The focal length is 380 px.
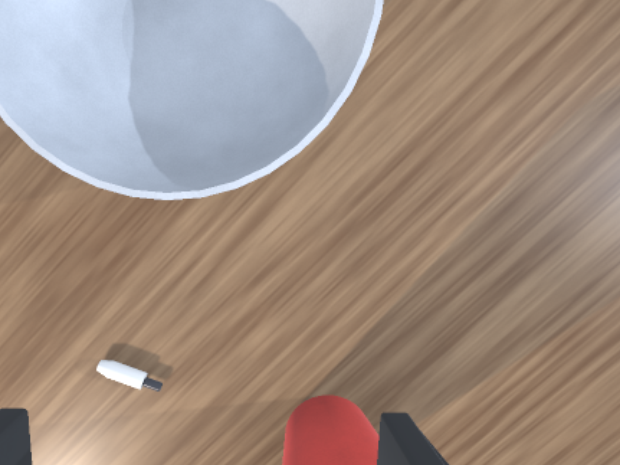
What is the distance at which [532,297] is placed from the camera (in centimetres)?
24.0

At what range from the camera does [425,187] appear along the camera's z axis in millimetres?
226

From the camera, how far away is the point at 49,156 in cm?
14.5

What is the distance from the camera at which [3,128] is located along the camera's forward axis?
0.632ft

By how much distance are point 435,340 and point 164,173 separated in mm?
179

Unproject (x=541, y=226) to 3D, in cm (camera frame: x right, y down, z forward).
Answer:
(12.5, -0.2, 23.6)

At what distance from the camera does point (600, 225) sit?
0.240 m

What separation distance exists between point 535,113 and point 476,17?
0.059 meters

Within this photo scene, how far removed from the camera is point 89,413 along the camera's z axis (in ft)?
0.702

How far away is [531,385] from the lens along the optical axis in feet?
0.808

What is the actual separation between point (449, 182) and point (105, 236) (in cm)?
19.6

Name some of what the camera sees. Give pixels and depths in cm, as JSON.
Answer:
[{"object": "plug", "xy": [127, 375], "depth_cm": 20.6}, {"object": "bowl", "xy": [164, 12], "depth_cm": 19.5}]

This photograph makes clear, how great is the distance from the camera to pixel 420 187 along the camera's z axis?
226 millimetres

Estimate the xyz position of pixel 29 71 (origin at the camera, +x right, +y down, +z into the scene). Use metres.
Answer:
(-0.129, -0.074, 0.162)
